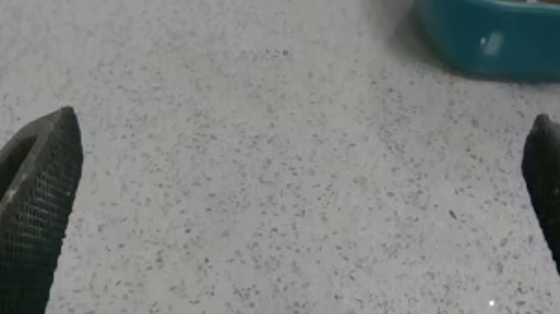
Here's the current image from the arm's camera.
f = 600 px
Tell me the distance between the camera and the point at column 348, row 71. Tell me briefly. Its depth is about 44.4 cm.
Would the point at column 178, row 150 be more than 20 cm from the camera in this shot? Yes.
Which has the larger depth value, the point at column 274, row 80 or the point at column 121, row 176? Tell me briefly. The point at column 274, row 80 sits farther back.
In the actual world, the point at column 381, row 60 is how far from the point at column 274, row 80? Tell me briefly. The distance is about 8.6 cm.
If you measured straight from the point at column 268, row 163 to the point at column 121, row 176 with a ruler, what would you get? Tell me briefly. approx 9.1 cm
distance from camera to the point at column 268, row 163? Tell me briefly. 37.2 cm or so.
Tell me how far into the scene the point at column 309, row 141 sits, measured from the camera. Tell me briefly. 38.9 cm or so.
